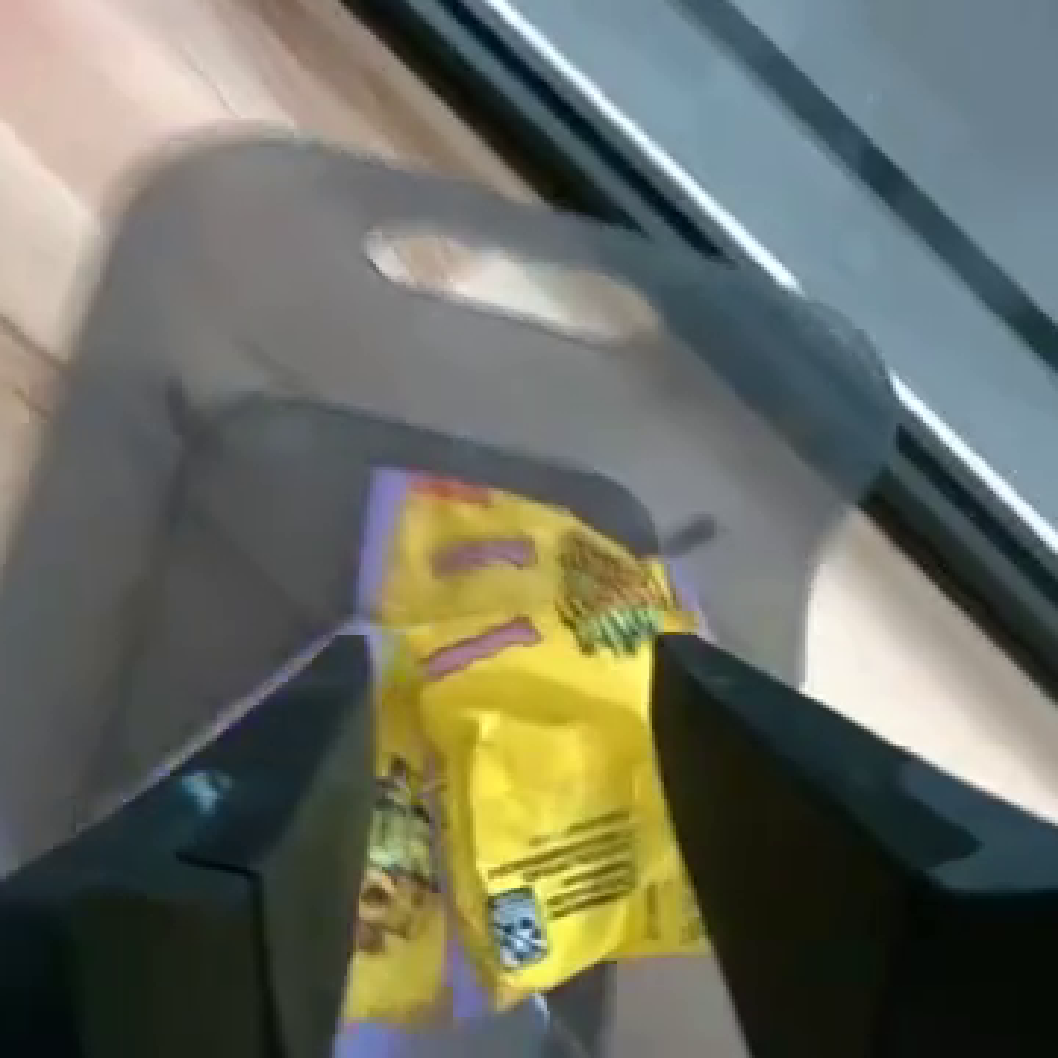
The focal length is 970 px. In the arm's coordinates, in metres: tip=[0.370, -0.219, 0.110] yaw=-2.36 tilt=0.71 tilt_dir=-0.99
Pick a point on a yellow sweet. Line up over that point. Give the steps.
Yellow sweet: at (527, 721)
Spot straight below the gripper: (434, 756)
Error right in the picture ≈ 0.018 m
Error up in the picture ≈ 0.006 m
Picture right, in the arm's axes = (cos(yaw), sin(yaw)) = (cos(-2.36), sin(-2.36)) = (-0.710, -0.704)
Picture up, in the arm's axes = (-sin(yaw), cos(yaw)) = (0.704, -0.710)
Move = error right × picture right + error up × picture up = 0.018 × (-0.710, -0.704) + 0.006 × (0.704, -0.710) = (-0.009, -0.017) m
New position = tip + move = (0.370, -0.219) + (-0.009, -0.017) = (0.361, -0.236) m
Length of the move = √((-0.009)² + (-0.017)²) = 0.019 m
Lined up before moving (within 0.02 m)? 0.019 < 0.02, so yes
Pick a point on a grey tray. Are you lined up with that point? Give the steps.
Grey tray: at (104, 530)
Spot straight below the gripper: (434, 756)
Error right in the picture ≈ -0.072 m
Error up in the picture ≈ 0.051 m
Picture right, in the arm's axes = (cos(yaw), sin(yaw)) = (cos(-2.36), sin(-2.36)) = (-0.710, -0.704)
Picture up, in the arm's axes = (-sin(yaw), cos(yaw)) = (0.704, -0.710)
Move = error right × picture right + error up × picture up = -0.072 × (-0.710, -0.704) + 0.051 × (0.704, -0.710) = (0.087, 0.014) m
New position = tip + move = (0.370, -0.219) + (0.087, 0.014) = (0.457, -0.205) m
Length of the move = √(0.087² + 0.014²) = 0.088 m
Lined up (within 0.02 m)? 0.088 ≥ 0.02, so no
